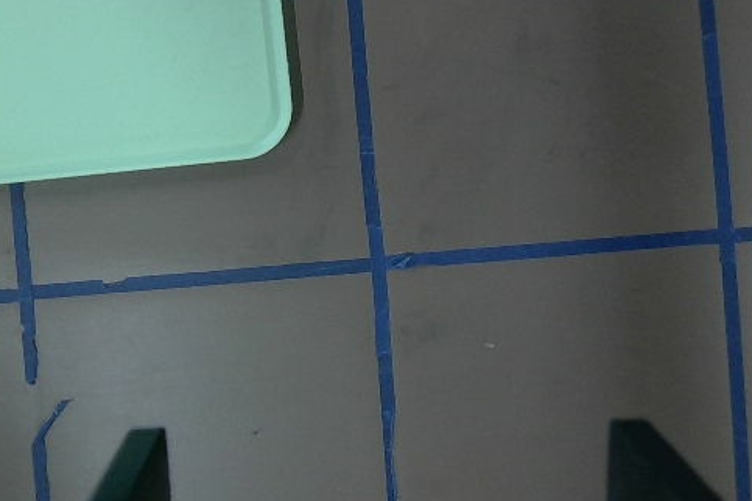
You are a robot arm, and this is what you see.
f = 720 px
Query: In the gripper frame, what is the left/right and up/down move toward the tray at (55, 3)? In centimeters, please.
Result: left 20 centimeters, up 14 centimeters
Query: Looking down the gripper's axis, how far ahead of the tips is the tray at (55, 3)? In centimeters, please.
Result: 35 centimeters
